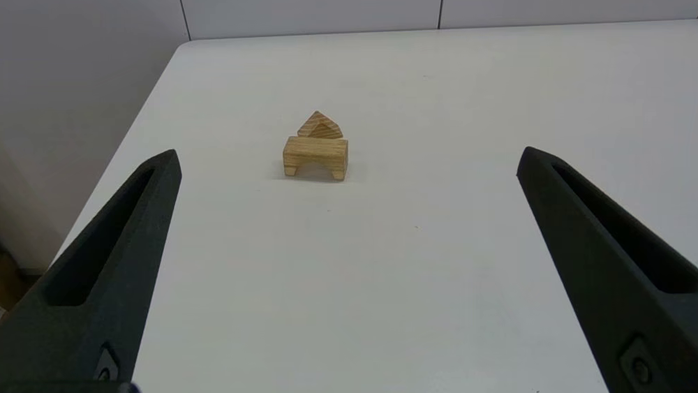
viewer distance to the point at (260, 65) (centimetres) = 63
the point at (588, 358) camera distance (centimetres) = 31
closest between the point at (293, 18) and the point at (97, 327) = point at (97, 327)
depth reading for the point at (165, 334) (centimetres) = 32
camera depth of the point at (601, 319) (centimetres) = 9
the point at (262, 47) camera range (centimetres) = 67
the point at (97, 327)–the point at (165, 334) distance (centimetres) = 28
